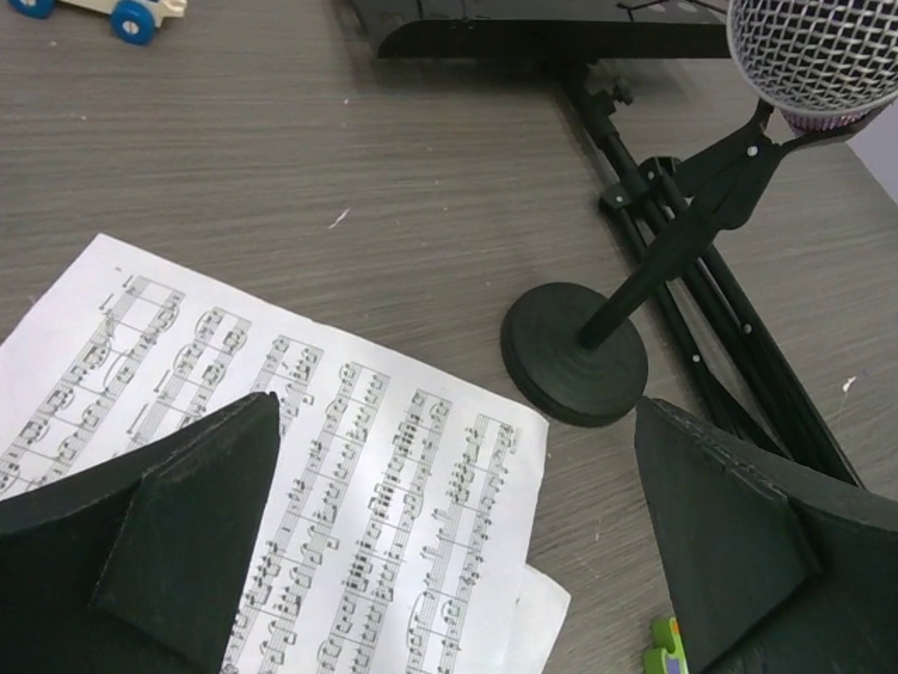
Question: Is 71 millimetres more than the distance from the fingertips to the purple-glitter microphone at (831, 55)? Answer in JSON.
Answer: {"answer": false}

